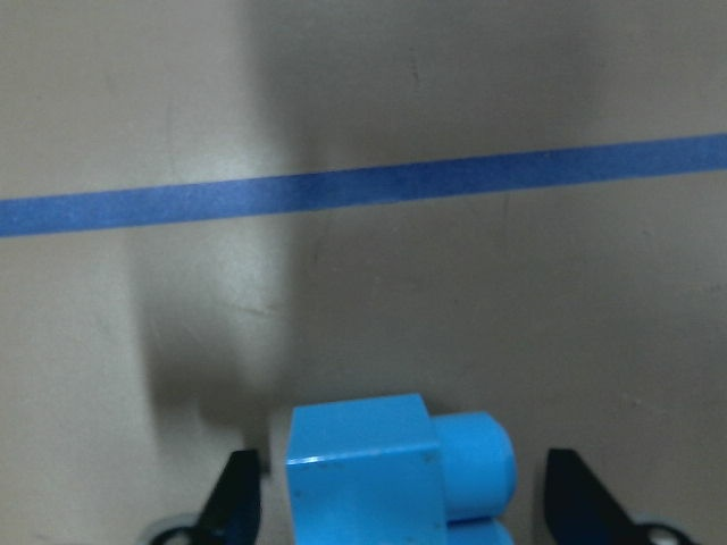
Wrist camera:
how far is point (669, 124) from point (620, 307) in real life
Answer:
Close to 0.053 m.
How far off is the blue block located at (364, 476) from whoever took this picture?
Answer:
0.127 m or so.
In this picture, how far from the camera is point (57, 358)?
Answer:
About 0.148 m.
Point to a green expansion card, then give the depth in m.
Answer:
There isn't a green expansion card in this view.
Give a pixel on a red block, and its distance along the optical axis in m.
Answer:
I can't answer that: there isn't a red block in the photo.
